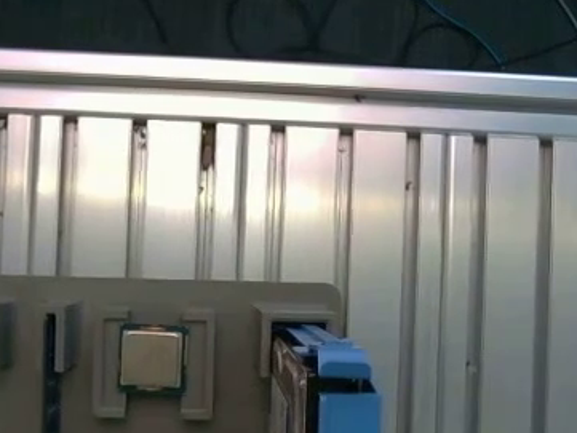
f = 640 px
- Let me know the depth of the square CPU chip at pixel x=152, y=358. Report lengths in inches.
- Roughly 13.1 inches.
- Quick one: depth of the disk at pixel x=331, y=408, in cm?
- Roughly 20.3 centimetres.
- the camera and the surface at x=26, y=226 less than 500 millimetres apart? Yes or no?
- yes
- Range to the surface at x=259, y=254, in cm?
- Roughly 36.4 centimetres.
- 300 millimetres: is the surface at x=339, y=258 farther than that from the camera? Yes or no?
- yes
